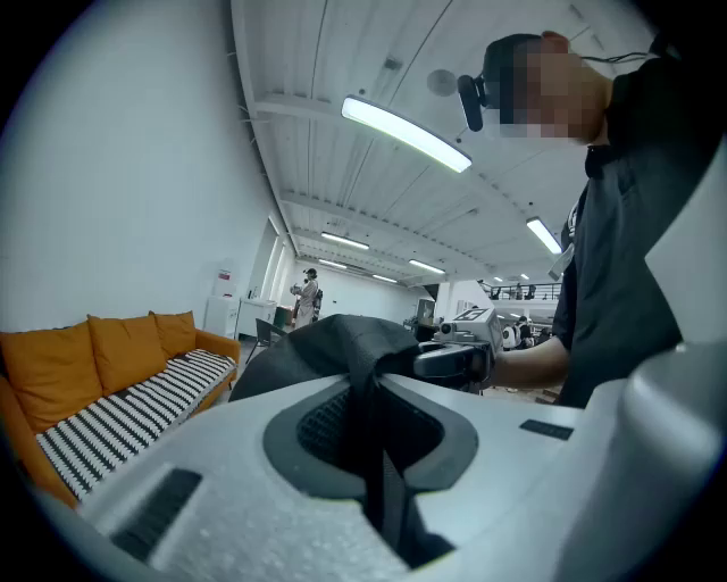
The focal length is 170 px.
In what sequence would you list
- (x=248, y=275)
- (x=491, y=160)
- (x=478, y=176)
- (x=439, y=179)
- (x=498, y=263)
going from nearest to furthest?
1. (x=491, y=160)
2. (x=478, y=176)
3. (x=439, y=179)
4. (x=248, y=275)
5. (x=498, y=263)

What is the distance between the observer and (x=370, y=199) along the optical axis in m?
2.52

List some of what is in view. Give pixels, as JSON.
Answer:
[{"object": "thin strap", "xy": [391, 496]}]

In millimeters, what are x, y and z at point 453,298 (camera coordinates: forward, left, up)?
(5347, -3078, -296)

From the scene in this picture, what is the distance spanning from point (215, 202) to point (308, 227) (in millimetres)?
3009

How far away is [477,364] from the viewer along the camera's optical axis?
0.20 meters

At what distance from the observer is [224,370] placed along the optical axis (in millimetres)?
997

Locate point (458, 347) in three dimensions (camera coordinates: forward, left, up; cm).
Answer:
(21.4, -13.4, -8.0)

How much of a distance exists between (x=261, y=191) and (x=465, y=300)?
6594mm

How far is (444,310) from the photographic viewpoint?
525.4cm

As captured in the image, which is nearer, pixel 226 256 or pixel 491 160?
pixel 491 160

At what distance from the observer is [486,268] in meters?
3.78

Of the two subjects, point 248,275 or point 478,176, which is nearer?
point 478,176

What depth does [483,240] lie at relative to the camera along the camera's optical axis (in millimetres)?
2809

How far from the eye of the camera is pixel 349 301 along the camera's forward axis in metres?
5.52

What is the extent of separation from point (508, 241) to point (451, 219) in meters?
1.25

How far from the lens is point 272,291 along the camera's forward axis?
467.2cm

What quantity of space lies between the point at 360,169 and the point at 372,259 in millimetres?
3278
